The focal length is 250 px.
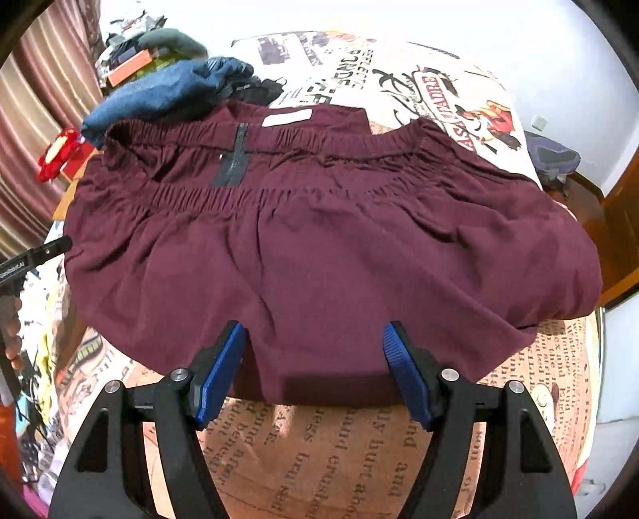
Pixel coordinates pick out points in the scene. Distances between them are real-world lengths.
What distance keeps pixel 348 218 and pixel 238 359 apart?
107mm

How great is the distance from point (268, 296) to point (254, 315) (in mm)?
16

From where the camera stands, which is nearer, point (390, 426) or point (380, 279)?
point (390, 426)

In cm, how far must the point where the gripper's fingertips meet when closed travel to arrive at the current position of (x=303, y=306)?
1.5

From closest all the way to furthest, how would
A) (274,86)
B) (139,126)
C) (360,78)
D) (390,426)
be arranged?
(390,426)
(139,126)
(274,86)
(360,78)

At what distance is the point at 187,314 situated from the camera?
0.138 metres

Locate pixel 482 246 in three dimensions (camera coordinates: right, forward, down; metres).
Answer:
(0.110, 0.130, -0.011)

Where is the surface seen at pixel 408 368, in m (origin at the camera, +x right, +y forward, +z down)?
(0.035, 0.078, 0.037)

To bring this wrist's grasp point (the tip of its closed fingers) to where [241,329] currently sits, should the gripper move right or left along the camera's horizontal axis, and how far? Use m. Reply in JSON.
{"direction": "left", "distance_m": 0.033}

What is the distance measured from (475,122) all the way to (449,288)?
1.402 ft

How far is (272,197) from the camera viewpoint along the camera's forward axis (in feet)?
0.618

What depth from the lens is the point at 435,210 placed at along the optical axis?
0.520ft

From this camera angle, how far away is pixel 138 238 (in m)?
0.176

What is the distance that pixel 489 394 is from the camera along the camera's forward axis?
0.197ft

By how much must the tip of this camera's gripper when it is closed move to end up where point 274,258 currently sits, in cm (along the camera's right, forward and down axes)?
(-2.4, 2.5, -4.0)

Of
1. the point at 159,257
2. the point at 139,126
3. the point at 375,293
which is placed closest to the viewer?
the point at 375,293

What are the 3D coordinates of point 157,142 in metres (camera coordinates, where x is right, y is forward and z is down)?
(-0.184, 0.229, -0.146)

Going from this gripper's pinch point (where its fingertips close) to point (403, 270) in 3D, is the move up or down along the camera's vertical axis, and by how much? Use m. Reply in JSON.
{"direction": "up", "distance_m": 0.033}

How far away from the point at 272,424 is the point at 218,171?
221 millimetres

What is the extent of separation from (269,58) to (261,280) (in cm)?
55.9

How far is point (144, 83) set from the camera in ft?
0.807

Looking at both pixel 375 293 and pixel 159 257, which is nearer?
pixel 375 293

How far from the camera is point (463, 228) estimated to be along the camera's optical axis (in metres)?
0.141

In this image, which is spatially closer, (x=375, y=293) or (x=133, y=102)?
(x=375, y=293)

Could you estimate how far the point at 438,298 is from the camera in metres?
0.120

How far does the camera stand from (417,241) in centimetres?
14.7

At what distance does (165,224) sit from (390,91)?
1.454 ft
